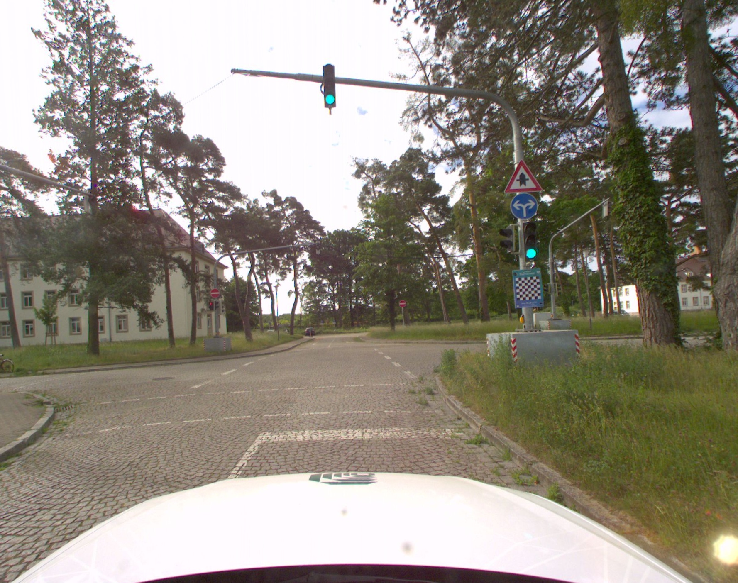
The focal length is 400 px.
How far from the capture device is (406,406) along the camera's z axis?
286 inches

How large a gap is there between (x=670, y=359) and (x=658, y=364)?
80 cm

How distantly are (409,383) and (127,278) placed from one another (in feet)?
60.3

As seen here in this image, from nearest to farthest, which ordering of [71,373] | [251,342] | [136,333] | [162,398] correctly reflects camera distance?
[162,398] → [71,373] → [251,342] → [136,333]

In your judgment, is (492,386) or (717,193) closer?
(492,386)

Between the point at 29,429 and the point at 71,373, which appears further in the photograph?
the point at 71,373

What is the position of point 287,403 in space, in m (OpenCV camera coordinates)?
(-1.67, 2.20, 7.79)

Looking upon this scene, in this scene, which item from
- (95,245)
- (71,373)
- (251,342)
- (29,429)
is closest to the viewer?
(29,429)

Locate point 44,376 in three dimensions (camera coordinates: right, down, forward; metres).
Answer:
(-14.51, 3.71, 16.55)

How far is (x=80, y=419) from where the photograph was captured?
7.65m

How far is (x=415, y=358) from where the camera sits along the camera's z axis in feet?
53.6

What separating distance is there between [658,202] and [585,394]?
7.32m

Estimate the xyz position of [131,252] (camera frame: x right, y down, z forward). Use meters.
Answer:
(-14.01, -2.30, 22.71)

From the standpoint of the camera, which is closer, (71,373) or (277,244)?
(71,373)

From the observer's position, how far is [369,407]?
283 inches

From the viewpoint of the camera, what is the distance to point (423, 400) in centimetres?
773

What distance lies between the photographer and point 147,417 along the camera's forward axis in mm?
7222

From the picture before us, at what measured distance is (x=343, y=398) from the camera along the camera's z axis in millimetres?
8036

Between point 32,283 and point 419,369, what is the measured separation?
5515 cm

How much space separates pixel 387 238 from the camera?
40515mm

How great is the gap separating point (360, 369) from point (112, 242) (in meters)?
18.8

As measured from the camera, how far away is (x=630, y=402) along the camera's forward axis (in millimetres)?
5173

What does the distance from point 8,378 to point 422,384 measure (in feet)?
61.8
